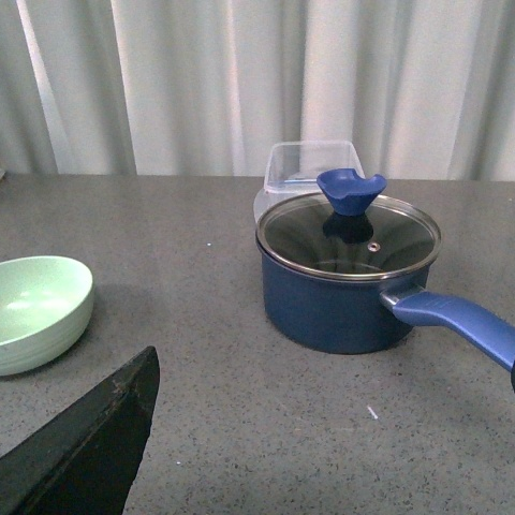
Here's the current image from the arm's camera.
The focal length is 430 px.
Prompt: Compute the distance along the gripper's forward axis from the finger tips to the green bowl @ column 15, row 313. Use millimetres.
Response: 249 mm

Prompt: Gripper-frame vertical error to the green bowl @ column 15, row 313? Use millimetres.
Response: Down: 175 mm

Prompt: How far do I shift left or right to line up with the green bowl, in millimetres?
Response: Left: 273 mm

